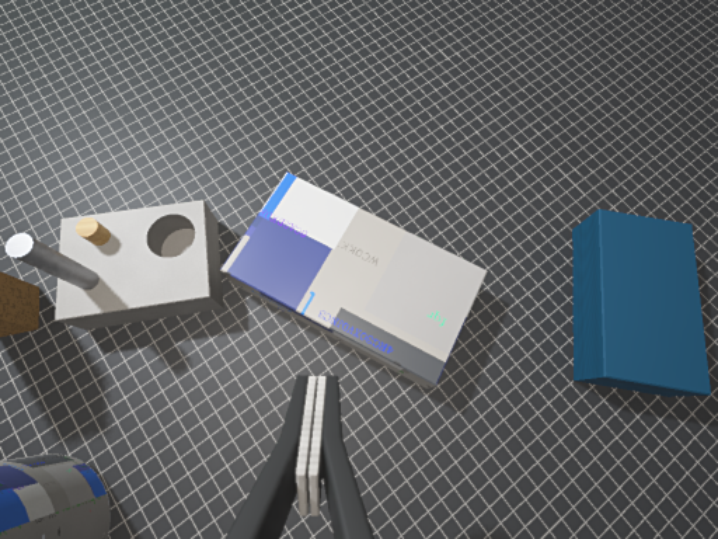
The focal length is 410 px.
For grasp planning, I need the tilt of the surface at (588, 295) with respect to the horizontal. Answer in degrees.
90 degrees
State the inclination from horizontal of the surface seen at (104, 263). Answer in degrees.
0 degrees
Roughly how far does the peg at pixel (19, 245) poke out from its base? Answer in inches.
2.1 inches
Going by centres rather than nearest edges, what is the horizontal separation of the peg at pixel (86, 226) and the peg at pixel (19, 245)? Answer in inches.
1.1 inches
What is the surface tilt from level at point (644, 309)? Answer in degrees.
0 degrees
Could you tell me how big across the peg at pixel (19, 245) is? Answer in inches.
0.4 inches
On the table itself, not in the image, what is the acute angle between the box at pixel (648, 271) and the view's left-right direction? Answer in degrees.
81 degrees
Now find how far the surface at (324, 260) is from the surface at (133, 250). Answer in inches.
4.4 inches
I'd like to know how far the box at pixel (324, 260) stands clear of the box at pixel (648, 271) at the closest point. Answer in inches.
2.6 inches
